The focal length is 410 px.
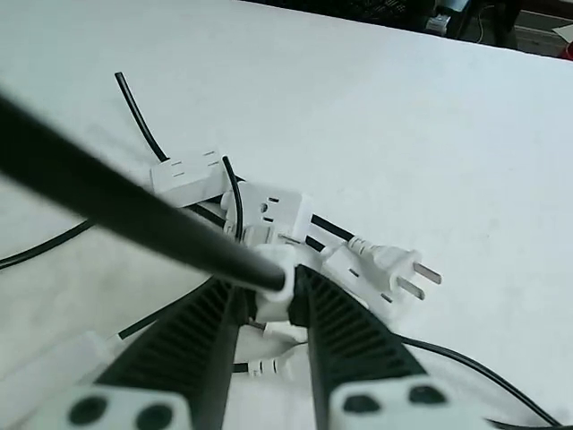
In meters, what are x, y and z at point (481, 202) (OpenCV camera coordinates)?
(0.136, -0.005, 0.278)

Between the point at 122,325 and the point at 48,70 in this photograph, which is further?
the point at 48,70

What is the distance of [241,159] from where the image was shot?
301 millimetres

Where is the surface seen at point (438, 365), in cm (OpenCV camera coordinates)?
(8.2, 8.2, 21.5)

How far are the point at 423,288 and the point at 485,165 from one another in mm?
118

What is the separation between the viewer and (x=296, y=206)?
0.242 metres

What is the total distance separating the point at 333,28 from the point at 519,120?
0.192 metres

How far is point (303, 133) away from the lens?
31.8cm

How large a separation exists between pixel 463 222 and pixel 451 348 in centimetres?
8.7

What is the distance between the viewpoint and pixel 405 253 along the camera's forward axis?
8.45 inches

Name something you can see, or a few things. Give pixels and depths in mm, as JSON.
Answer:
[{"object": "loose plug", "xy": [380, 261], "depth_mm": 217}]

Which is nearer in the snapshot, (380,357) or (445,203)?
(380,357)

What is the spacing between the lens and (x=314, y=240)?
0.827 ft

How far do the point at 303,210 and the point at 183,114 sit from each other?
0.490 feet

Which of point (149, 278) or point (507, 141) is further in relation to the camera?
point (507, 141)

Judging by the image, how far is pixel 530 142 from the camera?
0.312 metres

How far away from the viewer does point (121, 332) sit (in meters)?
0.224

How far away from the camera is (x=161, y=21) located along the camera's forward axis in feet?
1.348
